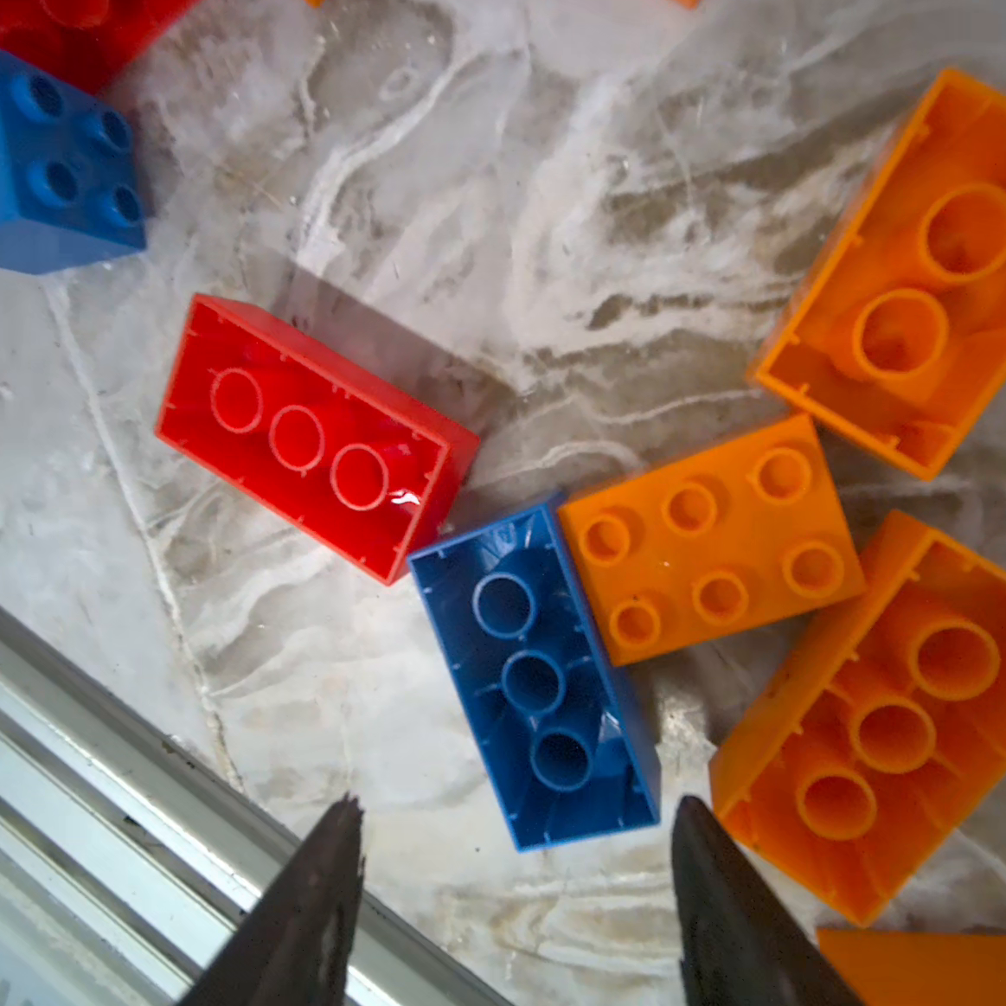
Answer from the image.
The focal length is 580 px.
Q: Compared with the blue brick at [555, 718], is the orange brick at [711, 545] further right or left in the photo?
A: Right.
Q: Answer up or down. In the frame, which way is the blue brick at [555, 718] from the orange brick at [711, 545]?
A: Down.
